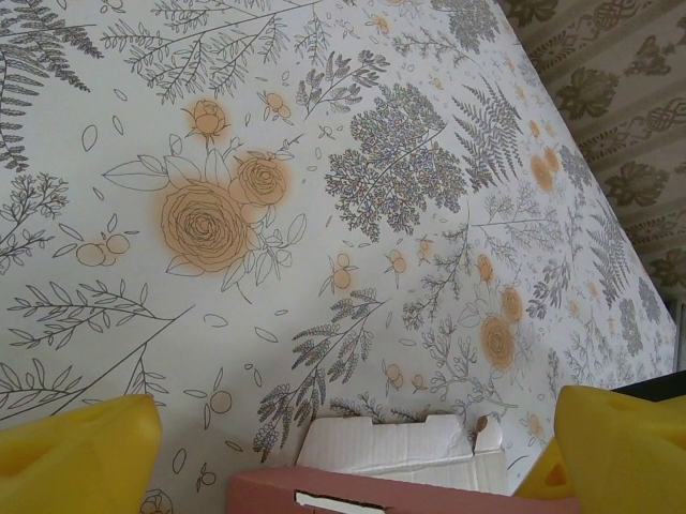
### How far apart are the point at (x=39, y=398) and the point at (x=452, y=372) in real space, point to point? Measure in cm. No need to be exact.
around 21 cm

### closer one? the point at (x=452, y=372) / the point at (x=68, y=216)
the point at (x=68, y=216)

### The point at (x=620, y=136) — depth? Measure in cm. No need to be exact.
around 54 cm

### I'm trying to tell which is farther from the camera, the point at (x=627, y=286) or the point at (x=167, y=439).
the point at (x=627, y=286)

### Tell me how far into the scene the point at (x=39, y=398) sits, measured from the camera. Measure in cm. No need to be exact.
around 14 cm

### I need the actual distance from the point at (x=620, y=136) to the point at (x=627, y=286), not the on-screen one. Measure in cm. No need to be exact.
around 20 cm

### camera to the point at (x=513, y=54) distance pls
Measure in cm. No need to be exact.
around 48 cm

### what is distance between the point at (x=513, y=54) and the point at (x=167, y=439)
Measure in cm. No need to be exact.
around 51 cm

